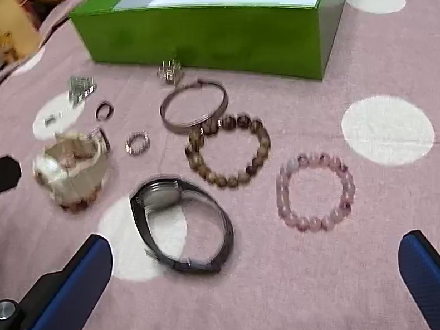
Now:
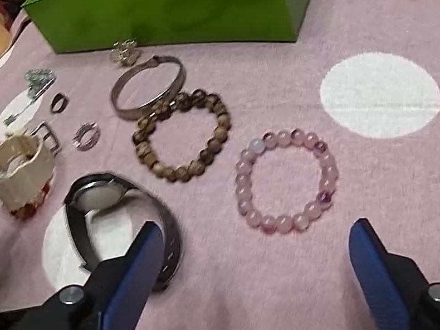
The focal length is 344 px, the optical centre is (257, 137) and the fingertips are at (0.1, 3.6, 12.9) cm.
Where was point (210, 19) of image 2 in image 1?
[247, 53]
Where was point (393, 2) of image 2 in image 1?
[401, 52]
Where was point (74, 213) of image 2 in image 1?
[137, 209]
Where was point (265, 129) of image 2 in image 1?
[298, 151]
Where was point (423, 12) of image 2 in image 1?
[425, 63]
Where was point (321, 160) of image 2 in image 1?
[342, 179]
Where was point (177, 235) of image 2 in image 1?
[229, 229]
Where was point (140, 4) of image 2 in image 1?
[183, 31]
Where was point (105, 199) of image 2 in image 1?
[164, 199]
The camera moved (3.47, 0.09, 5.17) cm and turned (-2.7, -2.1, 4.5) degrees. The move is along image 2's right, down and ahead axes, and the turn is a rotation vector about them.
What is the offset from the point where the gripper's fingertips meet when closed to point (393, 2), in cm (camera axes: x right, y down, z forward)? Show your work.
In image 1: (401, 52)
Lens distortion: too large to triangulate
Depth by eye ≈ 24.2 cm
Right of the camera ≈ 10.8 cm
Down from the camera ≈ -10.7 cm
From the fingertips = (right, down, depth) - fingertips = (10.8, -10.7, 24.2) - (0.1, 3.6, 12.9) = (10.7, -14.3, 11.3) cm
Between the fingers? no
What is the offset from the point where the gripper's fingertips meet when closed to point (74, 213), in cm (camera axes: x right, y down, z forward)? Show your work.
In image 1: (137, 209)
Lens distortion: too large to triangulate
Depth by eye ≈ 17.1 cm
Right of the camera ≈ -10.3 cm
Down from the camera ≈ 4.3 cm
From the fingertips = (right, down, depth) - fingertips = (-10.3, 4.3, 17.1) - (0.1, 3.6, 12.9) = (-10.4, 0.7, 4.2) cm
Between the fingers? no
